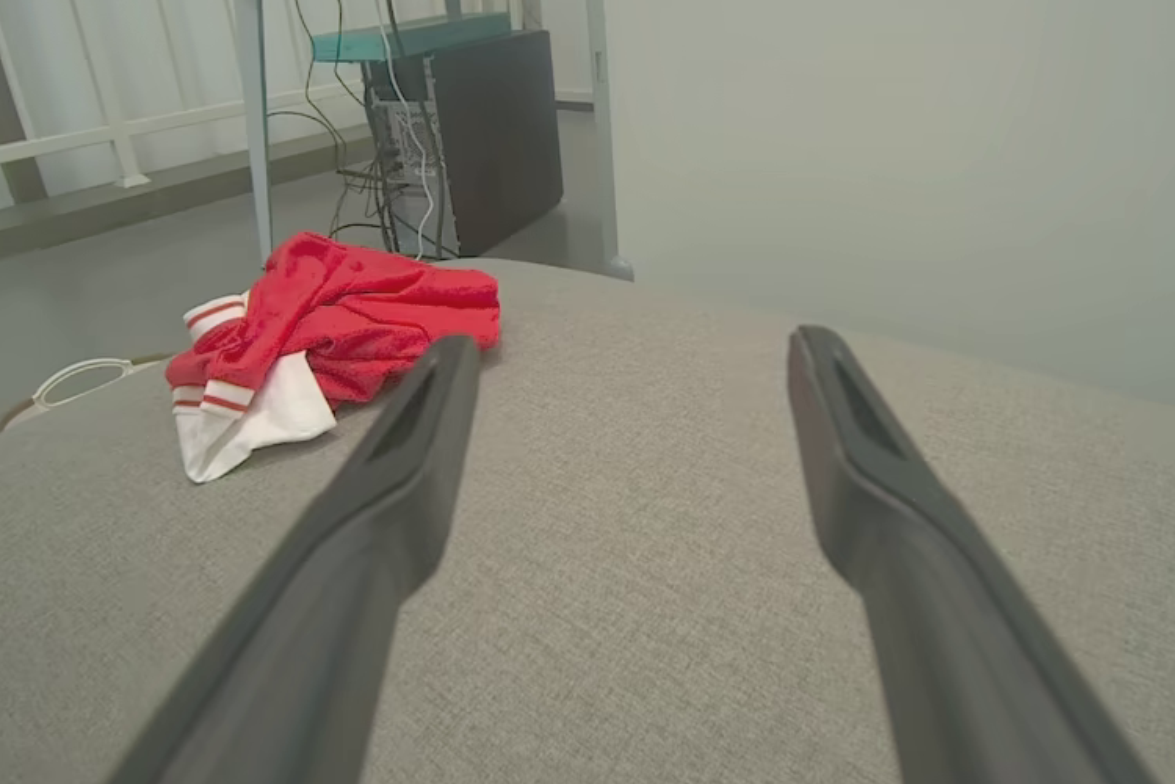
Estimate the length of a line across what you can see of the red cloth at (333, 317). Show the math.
Real span ~ 15.2 cm
Edge pixels: (223, 323), (499, 309)
Apparent span = sqrt((499 - 223)**2 + (323 - 309)**2) = 276 px
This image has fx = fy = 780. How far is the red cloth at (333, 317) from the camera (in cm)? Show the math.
Depth = focal length * real span / apparent span = 780 * 15.2 / 276 = 43.0 cm
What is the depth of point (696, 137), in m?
0.879
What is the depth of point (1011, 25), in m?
0.644
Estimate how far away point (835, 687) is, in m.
0.249
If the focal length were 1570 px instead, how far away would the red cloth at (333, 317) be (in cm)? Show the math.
Depth = focal length * real span / apparent span = 1570 * 15.2 / 276 = 86.5 cm
